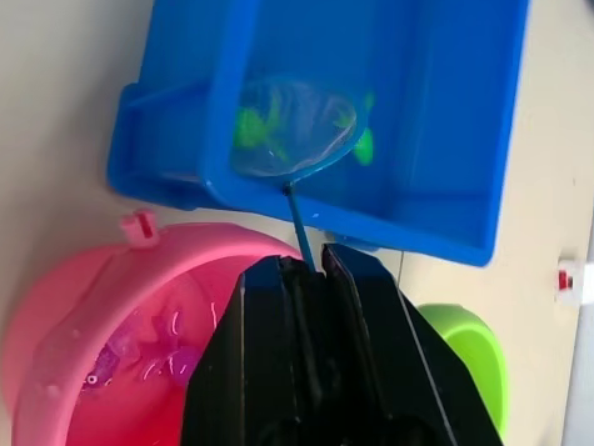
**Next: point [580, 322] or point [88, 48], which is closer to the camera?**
Point [88, 48]

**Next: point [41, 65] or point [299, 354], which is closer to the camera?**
Point [299, 354]

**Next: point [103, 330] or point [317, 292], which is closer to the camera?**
Point [317, 292]

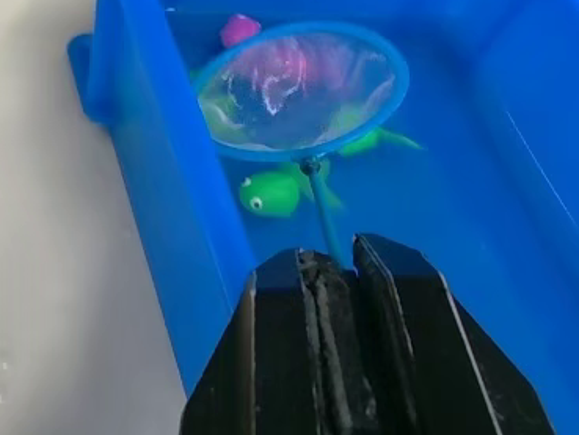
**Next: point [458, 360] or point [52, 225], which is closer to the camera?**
Point [458, 360]

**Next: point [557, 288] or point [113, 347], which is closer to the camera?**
Point [113, 347]

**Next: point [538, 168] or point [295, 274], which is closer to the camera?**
Point [295, 274]

